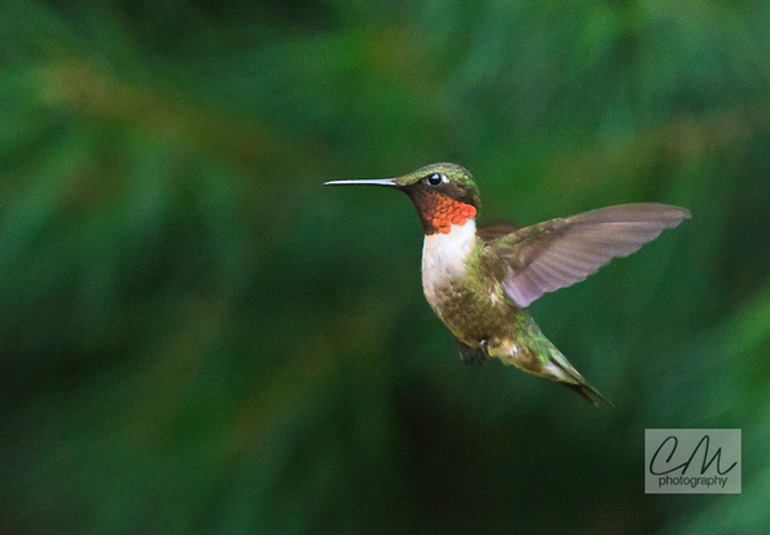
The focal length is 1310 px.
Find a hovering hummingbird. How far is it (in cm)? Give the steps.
Position in the image: (511, 264)
Endpoints: (328, 185), (676, 225)
Span in pixels = √((676 - 328)² + (225 - 185)²) = 350 px
True span ≈ 7.9 cm
Distance = focal length · true span / span in pixels = 1310 · 7.9 / 350 = 29.6 cm
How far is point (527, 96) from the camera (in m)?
0.38
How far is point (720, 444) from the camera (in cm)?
44.4
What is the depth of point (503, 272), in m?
0.30
